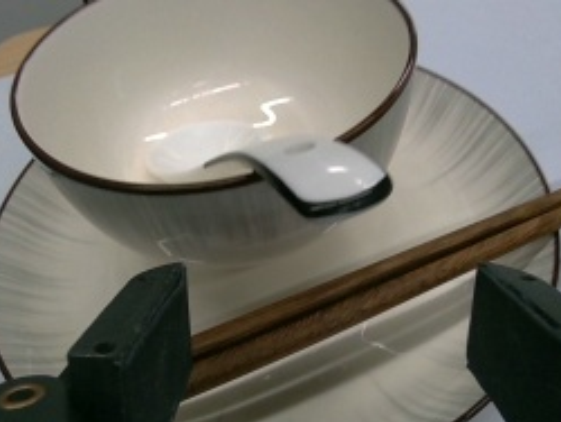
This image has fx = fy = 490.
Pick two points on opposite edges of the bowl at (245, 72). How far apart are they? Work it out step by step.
Real size ~ 10.0 cm
Opposite edges: (19, 132), (400, 132)
Size in the image = 400 - 19 = 381 px
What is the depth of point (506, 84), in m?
0.232
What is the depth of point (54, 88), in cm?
15.0
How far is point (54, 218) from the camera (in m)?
0.181
